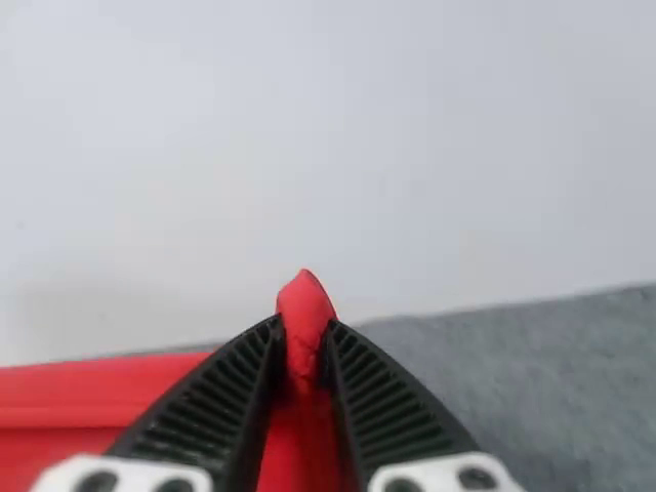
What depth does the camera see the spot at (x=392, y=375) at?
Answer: 10.4 centimetres
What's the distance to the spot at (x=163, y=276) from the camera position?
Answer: 41.2 centimetres
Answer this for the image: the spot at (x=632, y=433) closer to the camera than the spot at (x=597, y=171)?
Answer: yes
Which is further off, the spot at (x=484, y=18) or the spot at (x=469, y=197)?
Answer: the spot at (x=469, y=197)
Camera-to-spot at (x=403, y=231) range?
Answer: 39.3 centimetres
